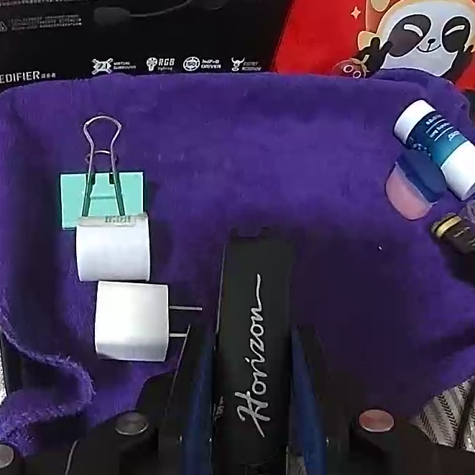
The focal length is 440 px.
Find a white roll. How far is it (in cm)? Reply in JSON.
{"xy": [112, 251], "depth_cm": 17.5}
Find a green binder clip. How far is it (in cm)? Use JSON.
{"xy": [103, 194], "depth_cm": 20.4}
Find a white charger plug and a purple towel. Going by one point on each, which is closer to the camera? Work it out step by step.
White charger plug: at (132, 320), depth ≈ 15.9 cm
Purple towel: at (258, 151), depth ≈ 27.2 cm
Comparison: 15.9 < 27.2
Answer: white charger plug
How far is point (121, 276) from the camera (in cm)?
17.8
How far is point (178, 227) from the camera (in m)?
0.22
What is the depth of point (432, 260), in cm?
25.2
